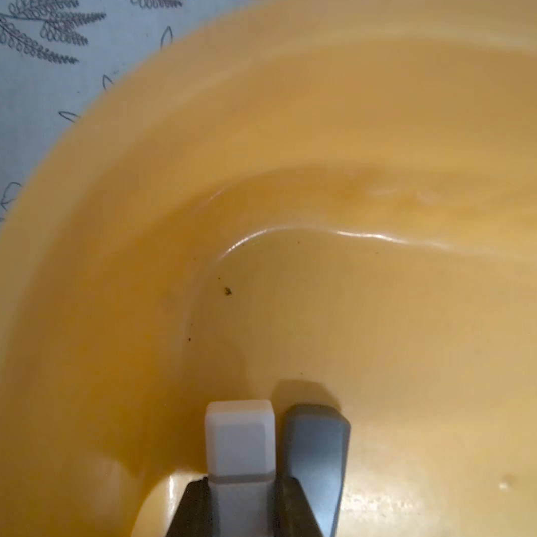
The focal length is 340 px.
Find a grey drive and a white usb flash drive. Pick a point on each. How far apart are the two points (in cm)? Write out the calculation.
Grey drive: at (317, 452), depth ≈ 9.5 cm
White usb flash drive: at (239, 447), depth ≈ 8.0 cm
Difference in the image plane ≈ 2.3 cm
Depth difference = 9.5 - 8.0 = 1.5 cm
Straight-line distance = sqrt(difference in the image plane^2 + depth difference^2) = sqrt(2.3^2 + 1.5^2) = 2.7 cm
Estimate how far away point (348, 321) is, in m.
0.093
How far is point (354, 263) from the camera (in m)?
0.091
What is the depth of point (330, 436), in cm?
9.4
